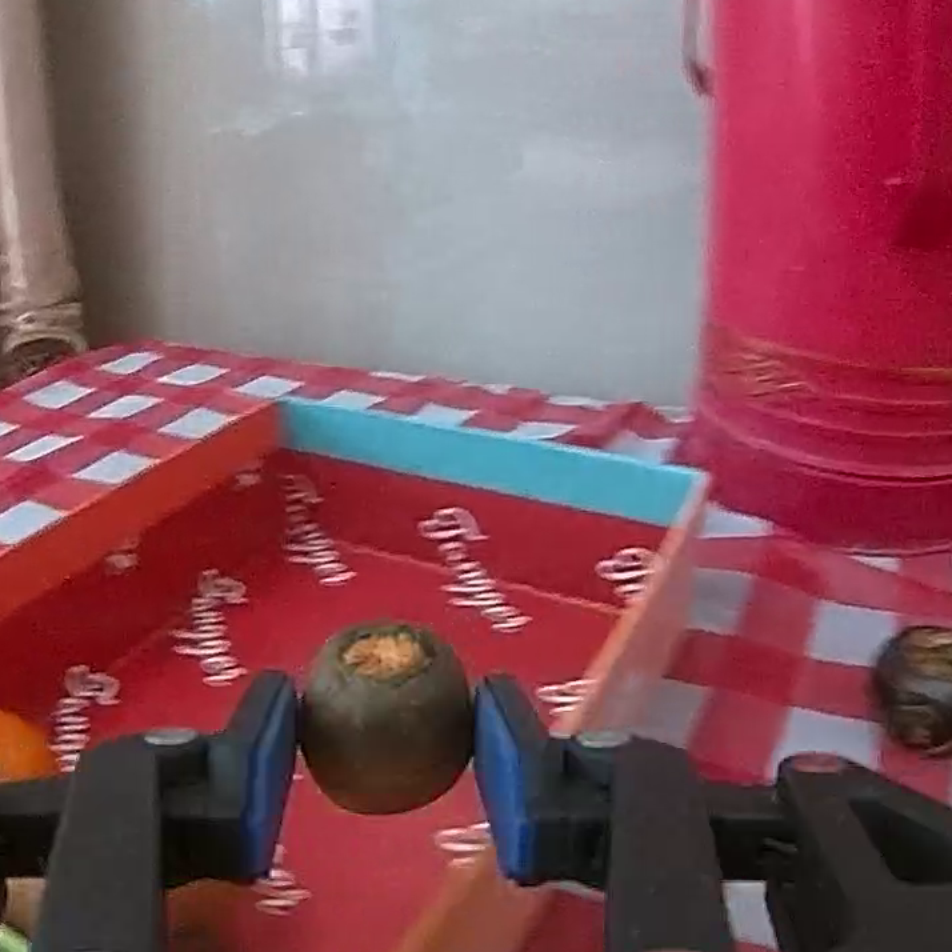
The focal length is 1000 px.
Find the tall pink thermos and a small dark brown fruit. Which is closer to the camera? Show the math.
Tall pink thermos: at (859, 118), depth: about 30.7 cm
Small dark brown fruit: at (388, 720), depth: about 11.6 cm
Comparison: 11.6 < 30.7
Answer: small dark brown fruit
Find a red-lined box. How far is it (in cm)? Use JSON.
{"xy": [479, 478], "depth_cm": 34.9}
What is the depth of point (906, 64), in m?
0.288
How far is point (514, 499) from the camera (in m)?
0.344
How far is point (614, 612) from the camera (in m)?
0.333
